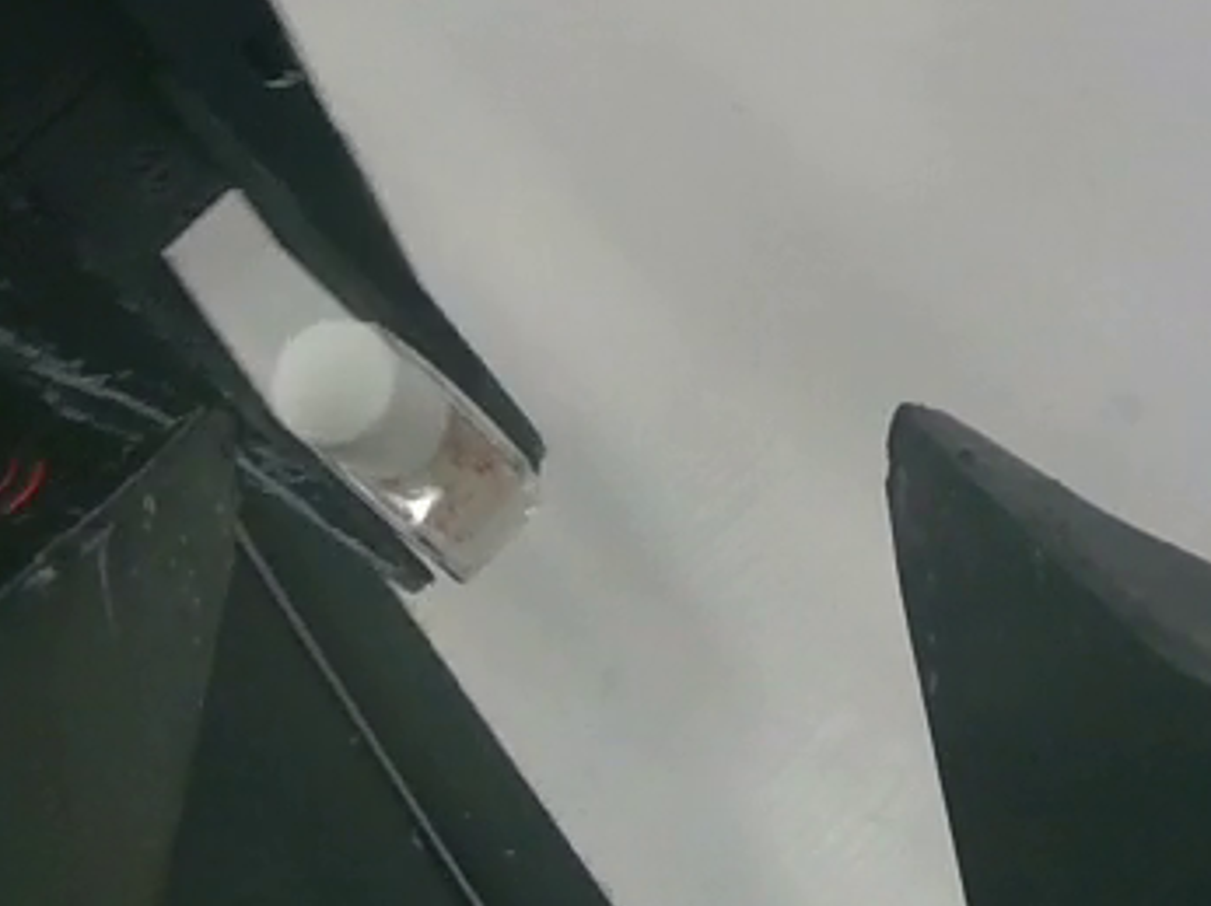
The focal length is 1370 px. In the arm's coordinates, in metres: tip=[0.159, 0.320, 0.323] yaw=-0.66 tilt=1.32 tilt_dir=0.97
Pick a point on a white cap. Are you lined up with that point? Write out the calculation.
White cap: at (348, 393)
Where the gripper would land if it went straight down: (811, 747)
Error right in the image ≈ -0.034 m
Error up in the image ≈ 0.015 m
Image right, in the arm's axes = (cos(yaw), sin(yaw)) = (cos(-0.66), sin(-0.66)) = (0.790, -0.613)
Image up, in the arm's axes = (-sin(yaw), cos(yaw)) = (0.613, 0.790)
Move = error right × image right + error up × image up = -0.034 × (0.790, -0.613) + 0.015 × (0.613, 0.790) = (-0.018, 0.033) m
Goal = tip + move = (0.159, 0.320) + (-0.018, 0.033) = (0.141, 0.353) m
Distance to move = √((-0.018)² + 0.033²) = 0.038 m
Lined up (within 0.02 m)? 0.038 ≥ 0.02, so no
